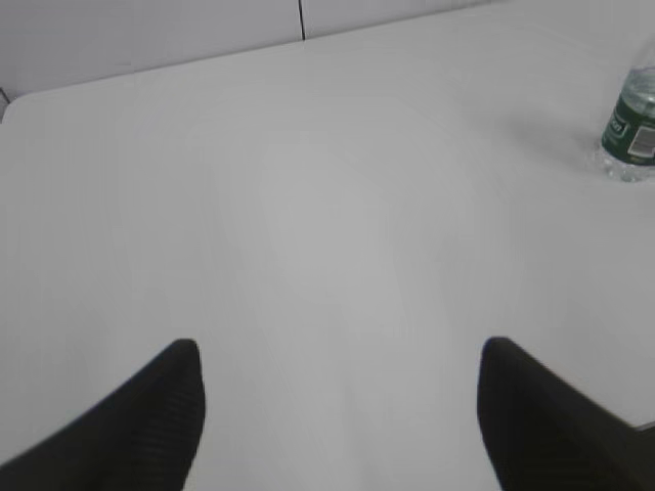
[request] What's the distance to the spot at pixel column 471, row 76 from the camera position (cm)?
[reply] 58.9 centimetres.
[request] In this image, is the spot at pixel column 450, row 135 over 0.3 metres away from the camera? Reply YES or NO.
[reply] YES
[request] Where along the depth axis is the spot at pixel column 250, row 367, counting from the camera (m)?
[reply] Somewhere near 0.371 metres.
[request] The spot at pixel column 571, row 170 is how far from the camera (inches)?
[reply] Looks like 18.7 inches.
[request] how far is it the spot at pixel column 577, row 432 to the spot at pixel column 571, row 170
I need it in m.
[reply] Around 0.448 metres, point to point.
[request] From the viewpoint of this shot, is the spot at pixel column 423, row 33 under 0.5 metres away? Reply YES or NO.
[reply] NO
